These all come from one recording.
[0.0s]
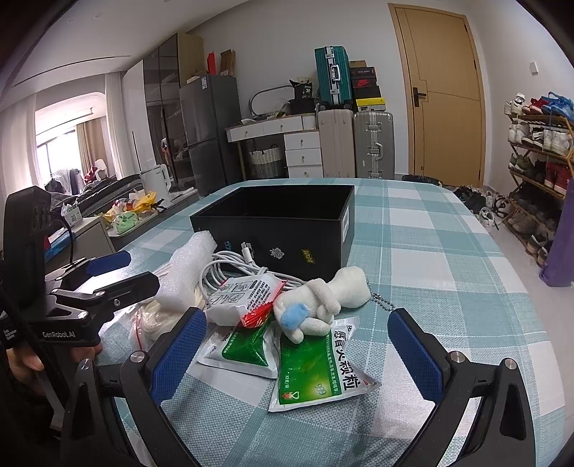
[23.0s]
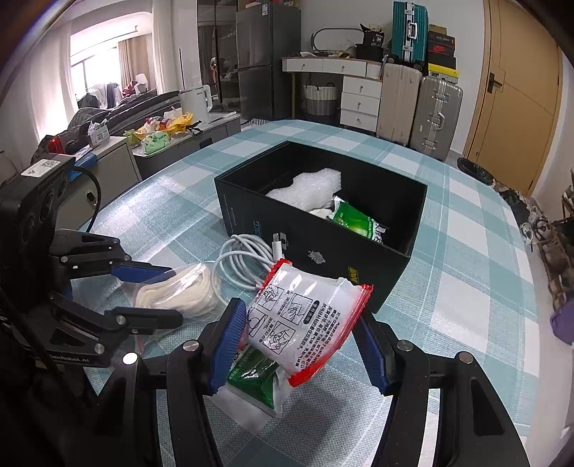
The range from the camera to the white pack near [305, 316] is 10 centimeters.
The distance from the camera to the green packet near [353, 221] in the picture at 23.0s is 20 centimeters.
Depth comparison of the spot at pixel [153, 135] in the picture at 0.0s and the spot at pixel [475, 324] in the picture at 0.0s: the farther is the spot at pixel [153, 135] in the picture at 0.0s.
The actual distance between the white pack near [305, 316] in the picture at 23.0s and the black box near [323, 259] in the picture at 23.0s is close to 8 centimeters.
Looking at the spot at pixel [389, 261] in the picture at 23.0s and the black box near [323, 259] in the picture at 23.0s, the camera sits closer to the spot at pixel [389, 261] in the picture at 23.0s.
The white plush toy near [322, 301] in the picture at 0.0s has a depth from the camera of 16 centimeters.
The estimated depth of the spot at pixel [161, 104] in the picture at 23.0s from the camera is 130 centimeters.
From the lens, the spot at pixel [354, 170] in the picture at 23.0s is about 23 centimeters away.
